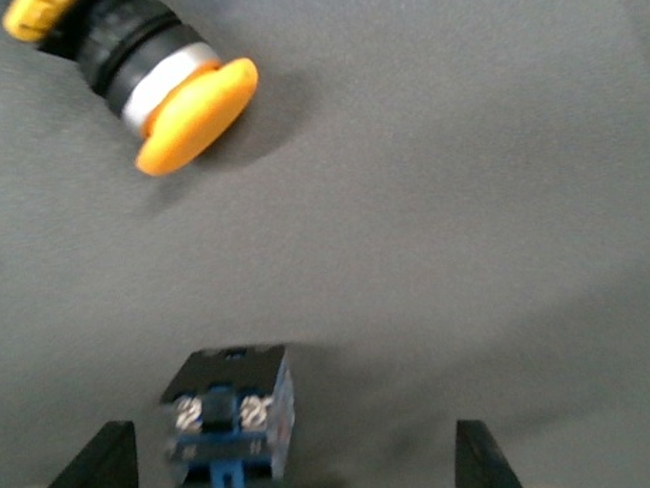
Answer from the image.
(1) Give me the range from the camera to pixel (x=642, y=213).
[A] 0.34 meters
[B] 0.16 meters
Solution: [B] 0.16 meters
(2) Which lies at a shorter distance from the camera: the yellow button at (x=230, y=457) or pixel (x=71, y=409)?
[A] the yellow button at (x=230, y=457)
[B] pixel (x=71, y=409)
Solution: [A] the yellow button at (x=230, y=457)
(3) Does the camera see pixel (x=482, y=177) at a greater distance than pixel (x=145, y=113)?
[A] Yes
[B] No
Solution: [A] Yes
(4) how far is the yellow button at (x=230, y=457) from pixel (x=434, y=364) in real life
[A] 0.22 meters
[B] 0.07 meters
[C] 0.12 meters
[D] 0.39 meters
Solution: [B] 0.07 meters
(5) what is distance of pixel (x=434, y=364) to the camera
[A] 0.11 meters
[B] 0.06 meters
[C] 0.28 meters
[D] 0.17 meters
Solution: [D] 0.17 meters
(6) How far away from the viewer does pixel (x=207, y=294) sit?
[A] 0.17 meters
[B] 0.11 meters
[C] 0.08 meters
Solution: [A] 0.17 meters
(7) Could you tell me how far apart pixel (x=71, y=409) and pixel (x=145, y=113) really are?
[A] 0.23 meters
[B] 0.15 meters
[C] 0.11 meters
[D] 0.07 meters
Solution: [C] 0.11 meters
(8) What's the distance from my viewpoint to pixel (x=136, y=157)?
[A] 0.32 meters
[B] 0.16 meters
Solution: [B] 0.16 meters
